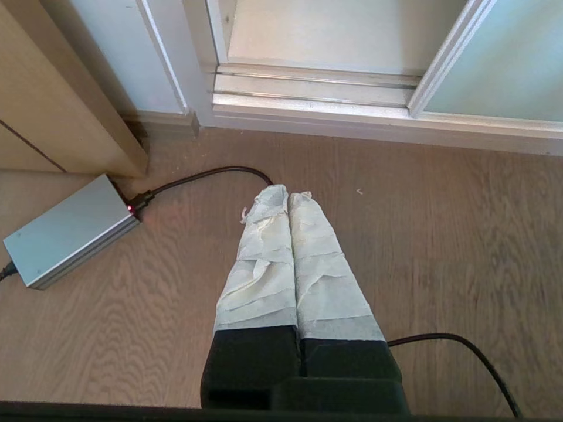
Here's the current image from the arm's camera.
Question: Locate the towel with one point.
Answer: I don't see the towel anywhere in the frame.

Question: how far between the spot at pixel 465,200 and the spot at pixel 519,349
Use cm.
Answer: 26.4 centimetres

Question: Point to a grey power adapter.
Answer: 69,231

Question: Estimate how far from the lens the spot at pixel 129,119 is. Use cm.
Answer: 70.0 centimetres

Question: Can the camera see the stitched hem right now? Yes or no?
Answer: No

